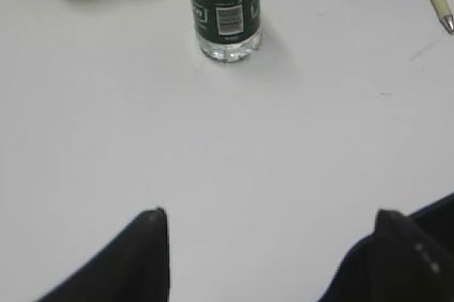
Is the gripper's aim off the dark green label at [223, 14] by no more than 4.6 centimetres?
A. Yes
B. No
A
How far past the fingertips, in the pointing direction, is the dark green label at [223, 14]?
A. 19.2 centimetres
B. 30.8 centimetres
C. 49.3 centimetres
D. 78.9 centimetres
B
